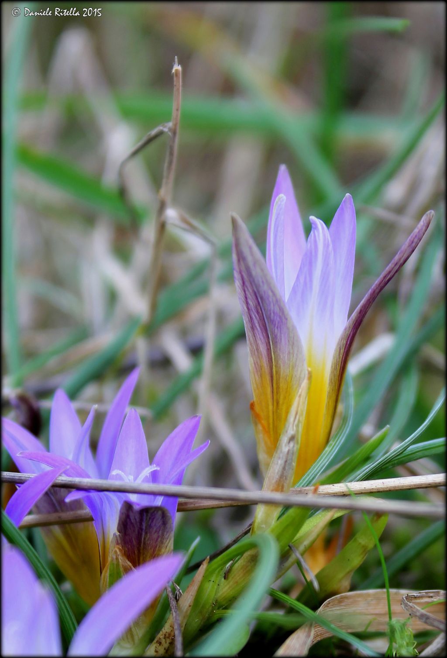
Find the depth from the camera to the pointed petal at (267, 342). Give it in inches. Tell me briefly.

It's roughly 3.5 in from the lens.

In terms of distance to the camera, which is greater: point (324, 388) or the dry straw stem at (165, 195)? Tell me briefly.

The more distant is the dry straw stem at (165, 195).

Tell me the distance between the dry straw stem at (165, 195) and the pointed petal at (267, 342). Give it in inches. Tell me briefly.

My estimate is 1.3 in.

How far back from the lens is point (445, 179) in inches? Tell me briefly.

Close to 6.1 in.

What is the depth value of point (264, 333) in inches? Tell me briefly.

3.5 in from the camera.

